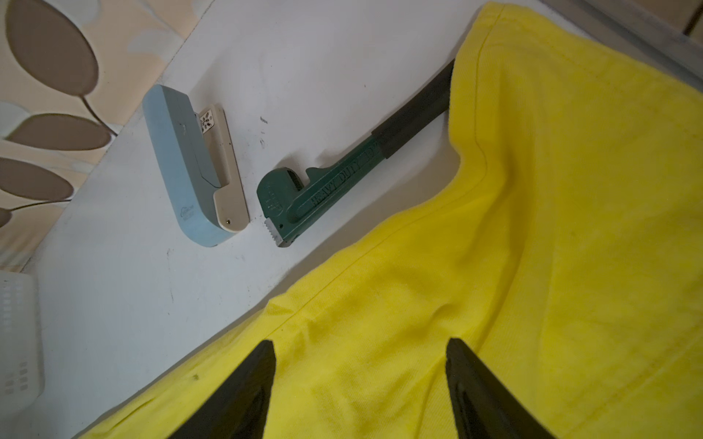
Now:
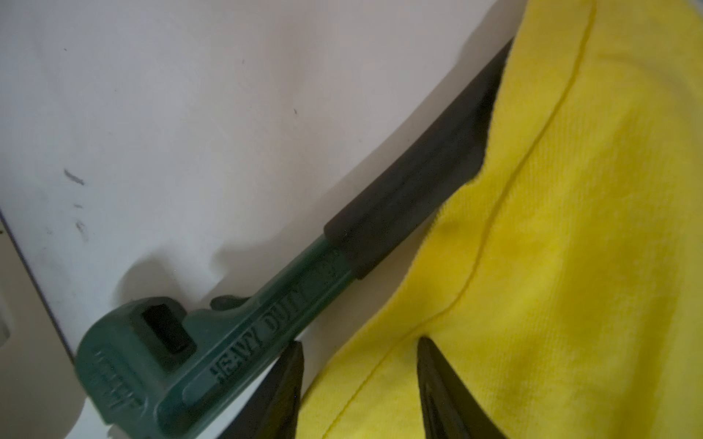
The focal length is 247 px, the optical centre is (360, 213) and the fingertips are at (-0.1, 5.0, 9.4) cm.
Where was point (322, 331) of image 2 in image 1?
[365, 192]
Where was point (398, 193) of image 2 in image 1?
[405, 114]
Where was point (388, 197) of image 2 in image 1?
[400, 116]
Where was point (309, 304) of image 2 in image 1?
[360, 167]
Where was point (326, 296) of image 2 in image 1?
[368, 163]
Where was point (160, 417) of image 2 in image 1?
[287, 215]
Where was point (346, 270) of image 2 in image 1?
[379, 151]
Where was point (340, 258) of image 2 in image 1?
[376, 144]
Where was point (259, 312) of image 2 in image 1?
[337, 171]
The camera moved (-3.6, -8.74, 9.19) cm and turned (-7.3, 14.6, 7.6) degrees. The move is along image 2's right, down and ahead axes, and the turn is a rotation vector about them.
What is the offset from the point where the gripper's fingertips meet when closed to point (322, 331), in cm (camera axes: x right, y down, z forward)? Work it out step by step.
Match in image 1: (365, 192)
Lens distortion: small
With the camera's turn undone = (365, 192) rotated by (7.3, -14.6, -7.6) degrees = (295, 162)
Disparity in y = 162 − 331 = -169 px
Pixels from centre = 162 − 213 = -51 px
Depth = (focal length × move down − pixels from centre × move ahead) ÷ disparity = (247 × (-8.74) − (-51) × 9.19) ÷ (-169) = (-2158.78 − (-468.69)) ÷ (-169) = -1690.09 ÷ (-169) = 10.0 cm
Right of the camera ≈ -1.5 cm
Down from the camera ≈ 4.5 cm
Offset = (right, down, depth) − fingertips = (-1.5, 4.5, 10.0) − (-0.1, 5.0, 9.4) = (-1.4, -0.5, 0.6) cm
Between the fingers? maybe
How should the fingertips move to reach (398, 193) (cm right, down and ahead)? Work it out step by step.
Match in image 1: (405, 114)
Lens distortion: small, but non-square pixels can throw off triangulation
Estimated depth ≈ 8.5 cm
Right of the camera = (x − centre x) × depth ÷ focal length = (398 − 360) × 8.5 ÷ 247 = 1.3 cm
Down from the camera = (y − centre y) × depth ÷ focal length = (193 − 213) × 8.5 ÷ 247 = -0.7 cm
Offset = (right, down, depth) − fingertips = (1.3, -0.7, 8.5) − (-0.1, 5.0, 9.4) = (1.4, -5.7, -0.9) cm
Between the fingers? no
